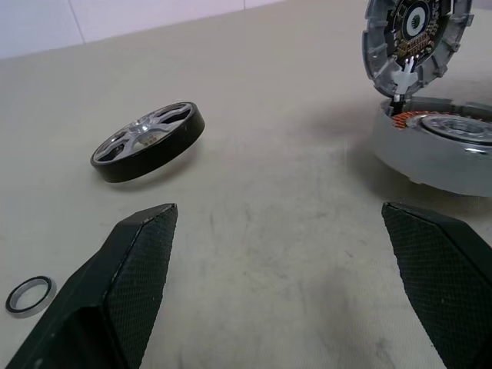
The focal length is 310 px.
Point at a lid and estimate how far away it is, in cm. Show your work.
Pixel: (412, 36)
Endpoints: (363, 50), (457, 50)
Span in the image = 457 - 363 = 94 px
Actual span ≈ 5.4 cm
Depth = focal length × actual span / span in the image = 310 × 5.4 / 94 = 17.8 cm
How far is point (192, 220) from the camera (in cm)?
17.0
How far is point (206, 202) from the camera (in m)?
0.180
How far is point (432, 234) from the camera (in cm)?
7.6
